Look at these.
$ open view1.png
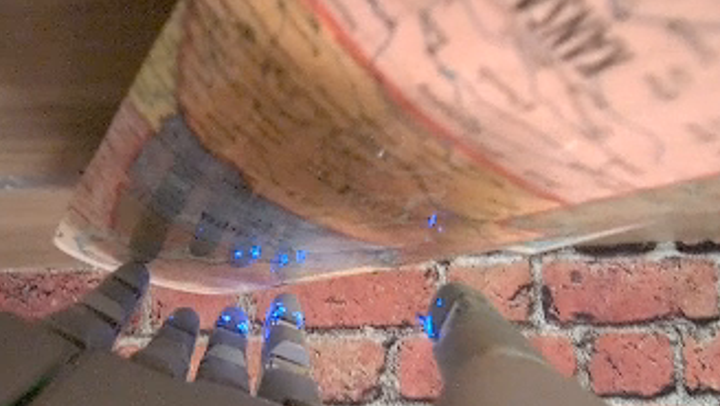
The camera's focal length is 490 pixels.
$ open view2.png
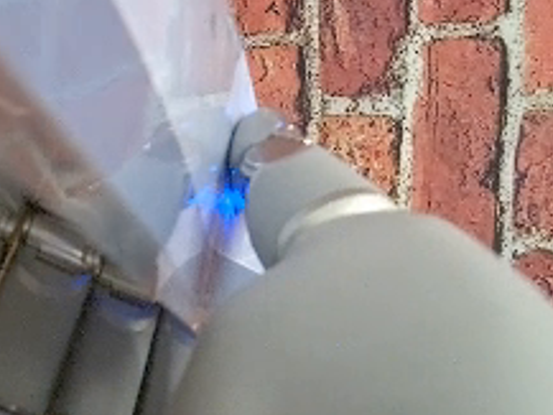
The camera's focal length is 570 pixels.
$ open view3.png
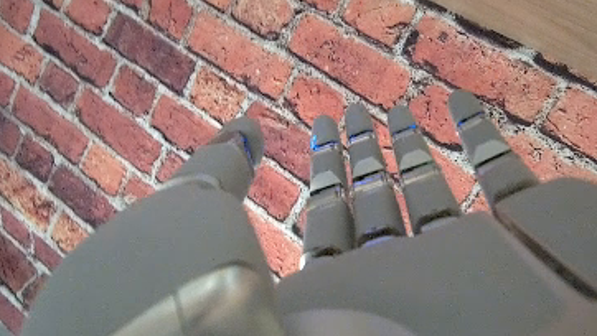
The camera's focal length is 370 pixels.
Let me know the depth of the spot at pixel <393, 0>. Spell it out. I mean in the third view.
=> Four hundred seventy-two millimetres.
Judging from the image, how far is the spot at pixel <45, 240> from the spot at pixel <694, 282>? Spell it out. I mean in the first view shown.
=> Six hundred fifteen millimetres.
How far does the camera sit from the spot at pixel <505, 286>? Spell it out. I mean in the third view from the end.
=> Five hundred twenty-six millimetres.
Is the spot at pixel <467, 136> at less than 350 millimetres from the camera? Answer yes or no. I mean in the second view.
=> No.
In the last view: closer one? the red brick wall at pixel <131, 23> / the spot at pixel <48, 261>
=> The red brick wall at pixel <131, 23>.
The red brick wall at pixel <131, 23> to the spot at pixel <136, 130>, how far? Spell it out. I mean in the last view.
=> One hundred sixty-four millimetres.
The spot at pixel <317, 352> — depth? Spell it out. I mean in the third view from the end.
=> Four hundred sixty-nine millimetres.
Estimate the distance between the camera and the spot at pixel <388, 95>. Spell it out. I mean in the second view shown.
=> Four hundred fifty-nine millimetres.
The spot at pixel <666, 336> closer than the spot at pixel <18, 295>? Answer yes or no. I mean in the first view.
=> No.
